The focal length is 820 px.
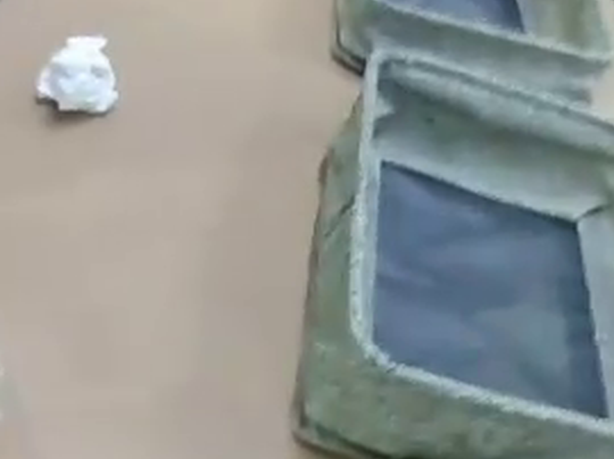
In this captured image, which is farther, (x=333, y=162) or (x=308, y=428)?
(x=333, y=162)

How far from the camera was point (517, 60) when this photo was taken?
2.099 ft

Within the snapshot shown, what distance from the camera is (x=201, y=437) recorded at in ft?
1.32

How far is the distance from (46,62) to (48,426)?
304 millimetres

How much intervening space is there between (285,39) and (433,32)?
0.12 metres

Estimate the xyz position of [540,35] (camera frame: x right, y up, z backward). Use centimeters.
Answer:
(22.9, 19.6, -78.4)

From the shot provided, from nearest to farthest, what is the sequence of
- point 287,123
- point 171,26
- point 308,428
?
point 308,428
point 287,123
point 171,26

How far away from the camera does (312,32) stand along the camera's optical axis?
27.30 inches

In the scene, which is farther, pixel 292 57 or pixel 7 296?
pixel 292 57

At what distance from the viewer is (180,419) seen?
0.41 m

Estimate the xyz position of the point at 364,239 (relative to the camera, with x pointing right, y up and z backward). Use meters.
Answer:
(0.029, -0.005, -0.407)

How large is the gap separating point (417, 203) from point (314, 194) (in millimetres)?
71

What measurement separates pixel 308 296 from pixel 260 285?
29 mm

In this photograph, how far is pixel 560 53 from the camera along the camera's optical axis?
2.061ft

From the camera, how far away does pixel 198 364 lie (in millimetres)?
433

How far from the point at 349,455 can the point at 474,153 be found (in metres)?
0.27

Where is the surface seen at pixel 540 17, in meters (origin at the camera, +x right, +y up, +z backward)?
(0.235, 0.220, -0.803)

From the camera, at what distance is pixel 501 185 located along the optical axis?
0.59 m

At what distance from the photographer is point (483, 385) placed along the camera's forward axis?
1.524 feet

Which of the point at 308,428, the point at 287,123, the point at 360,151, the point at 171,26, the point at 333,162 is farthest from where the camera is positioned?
the point at 171,26

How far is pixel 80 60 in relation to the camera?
0.54 meters

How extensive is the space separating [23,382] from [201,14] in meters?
0.38

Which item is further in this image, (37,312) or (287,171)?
(287,171)
